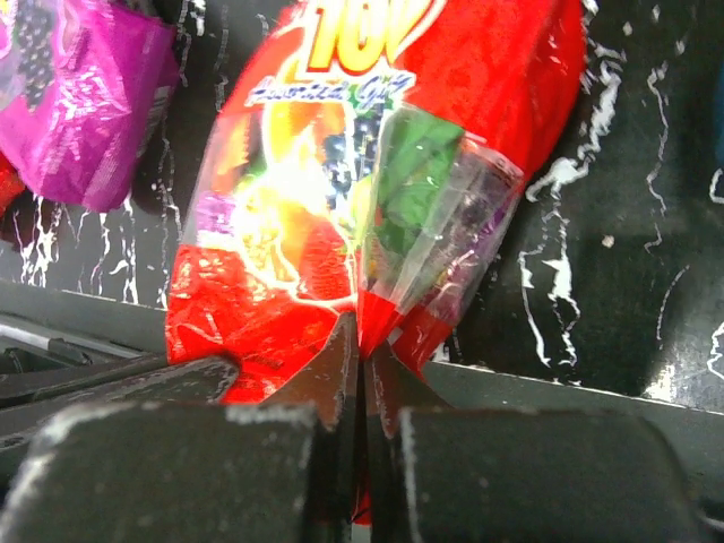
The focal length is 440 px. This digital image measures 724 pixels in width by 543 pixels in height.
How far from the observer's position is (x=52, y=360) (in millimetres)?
345

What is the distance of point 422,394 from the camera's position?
0.09 m

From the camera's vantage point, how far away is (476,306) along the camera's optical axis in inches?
7.05

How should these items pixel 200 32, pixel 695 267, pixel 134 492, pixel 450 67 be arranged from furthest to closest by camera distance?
1. pixel 200 32
2. pixel 695 267
3. pixel 450 67
4. pixel 134 492

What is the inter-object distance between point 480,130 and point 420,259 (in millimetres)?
39

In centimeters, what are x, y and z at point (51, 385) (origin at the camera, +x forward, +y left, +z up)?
(15.3, 11.0, -3.8)

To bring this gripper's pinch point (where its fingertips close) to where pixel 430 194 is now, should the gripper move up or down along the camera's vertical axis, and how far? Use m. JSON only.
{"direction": "up", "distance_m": 0.042}

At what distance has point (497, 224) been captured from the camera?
139mm

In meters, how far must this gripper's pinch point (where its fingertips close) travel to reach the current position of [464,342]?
0.05

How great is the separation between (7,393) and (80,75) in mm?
175

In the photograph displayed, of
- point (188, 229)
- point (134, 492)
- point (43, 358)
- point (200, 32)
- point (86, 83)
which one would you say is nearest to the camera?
point (134, 492)

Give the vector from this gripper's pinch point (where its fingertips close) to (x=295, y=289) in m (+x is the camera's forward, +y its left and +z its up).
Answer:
(0.004, 0.023, 0.015)

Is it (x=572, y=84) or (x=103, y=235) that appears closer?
(x=572, y=84)

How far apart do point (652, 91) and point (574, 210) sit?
0.150 ft

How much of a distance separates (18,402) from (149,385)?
0.135 ft

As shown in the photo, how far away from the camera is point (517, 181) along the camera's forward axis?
135 millimetres

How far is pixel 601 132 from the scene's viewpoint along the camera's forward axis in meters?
0.16

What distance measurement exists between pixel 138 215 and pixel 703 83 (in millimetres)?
312

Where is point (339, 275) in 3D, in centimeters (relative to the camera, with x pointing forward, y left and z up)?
(14.7, 0.9, 0.0)

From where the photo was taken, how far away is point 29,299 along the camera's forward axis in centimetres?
39.9

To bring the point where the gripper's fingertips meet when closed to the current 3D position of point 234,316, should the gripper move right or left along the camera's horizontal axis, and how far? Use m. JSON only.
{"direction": "left", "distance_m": 0.047}

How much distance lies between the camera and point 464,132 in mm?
120

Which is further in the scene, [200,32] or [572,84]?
[200,32]

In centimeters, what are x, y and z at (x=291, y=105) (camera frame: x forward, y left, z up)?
(14.5, 2.5, 5.6)

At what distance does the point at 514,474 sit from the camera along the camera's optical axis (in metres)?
0.03

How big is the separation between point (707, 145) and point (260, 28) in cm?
21.9
